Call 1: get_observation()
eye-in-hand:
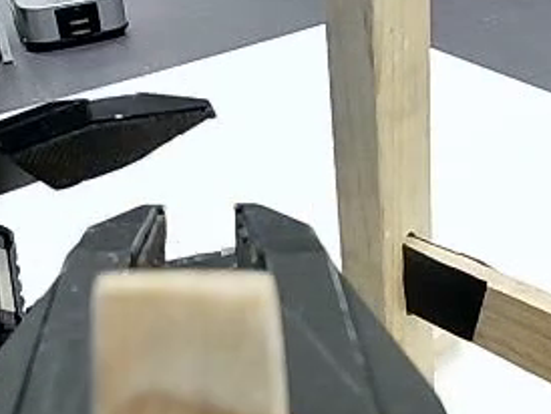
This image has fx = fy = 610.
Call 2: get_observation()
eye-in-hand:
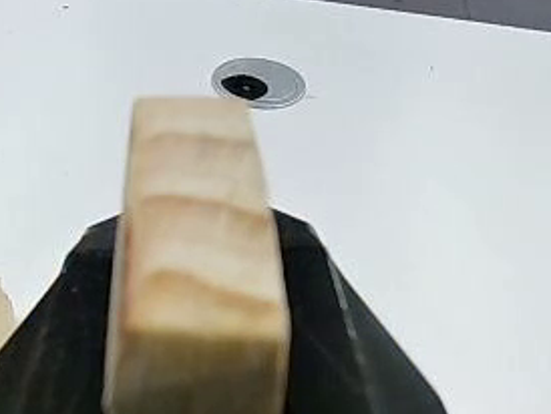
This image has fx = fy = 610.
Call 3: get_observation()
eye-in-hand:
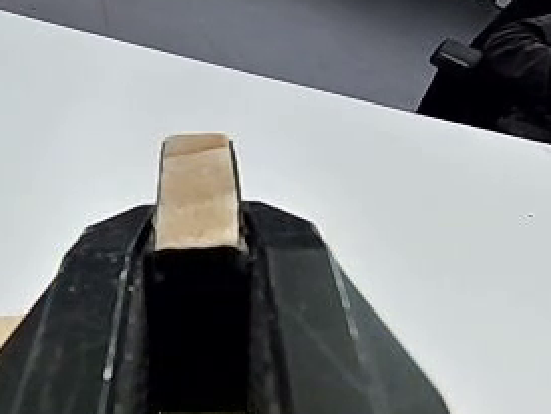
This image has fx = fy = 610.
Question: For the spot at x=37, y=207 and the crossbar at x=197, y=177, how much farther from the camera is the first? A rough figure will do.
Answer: 7 in

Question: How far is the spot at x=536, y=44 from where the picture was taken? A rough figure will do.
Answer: 50 in

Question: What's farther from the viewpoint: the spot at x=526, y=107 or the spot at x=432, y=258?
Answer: the spot at x=526, y=107

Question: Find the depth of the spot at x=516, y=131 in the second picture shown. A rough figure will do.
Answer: 14 in

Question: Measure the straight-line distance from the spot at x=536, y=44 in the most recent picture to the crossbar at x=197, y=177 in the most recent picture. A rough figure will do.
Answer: 52 in

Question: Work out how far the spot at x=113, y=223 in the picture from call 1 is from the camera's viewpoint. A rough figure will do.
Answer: 4 in

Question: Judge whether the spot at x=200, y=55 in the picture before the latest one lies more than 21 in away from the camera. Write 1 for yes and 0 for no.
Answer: 0

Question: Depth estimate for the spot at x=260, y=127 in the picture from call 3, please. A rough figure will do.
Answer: 17 in

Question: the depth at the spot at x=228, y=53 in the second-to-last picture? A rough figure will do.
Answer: 16 in

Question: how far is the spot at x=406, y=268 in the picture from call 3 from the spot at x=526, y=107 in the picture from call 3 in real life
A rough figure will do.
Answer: 40 in

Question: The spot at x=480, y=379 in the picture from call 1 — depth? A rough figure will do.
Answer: 14 in

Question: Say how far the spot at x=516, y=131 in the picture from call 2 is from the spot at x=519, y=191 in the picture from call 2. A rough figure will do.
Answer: 2 in

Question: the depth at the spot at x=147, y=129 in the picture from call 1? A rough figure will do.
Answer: 8 in

